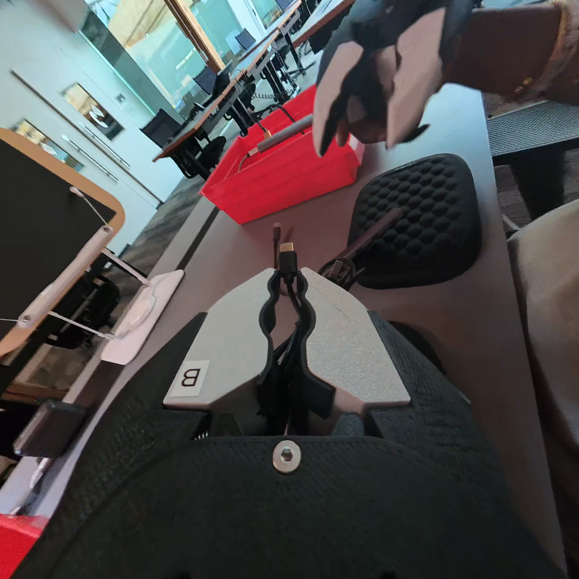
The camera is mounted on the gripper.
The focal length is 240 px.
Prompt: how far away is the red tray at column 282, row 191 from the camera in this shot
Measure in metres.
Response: 0.420 m

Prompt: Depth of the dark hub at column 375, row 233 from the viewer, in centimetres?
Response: 25.2 cm

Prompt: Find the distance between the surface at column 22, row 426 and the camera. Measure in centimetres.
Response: 144.6 cm

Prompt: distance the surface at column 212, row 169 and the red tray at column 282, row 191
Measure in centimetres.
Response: 330.8 cm

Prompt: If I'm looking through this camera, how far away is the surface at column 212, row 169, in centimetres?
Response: 323.1 cm

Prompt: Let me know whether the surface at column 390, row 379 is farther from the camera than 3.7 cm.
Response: Yes

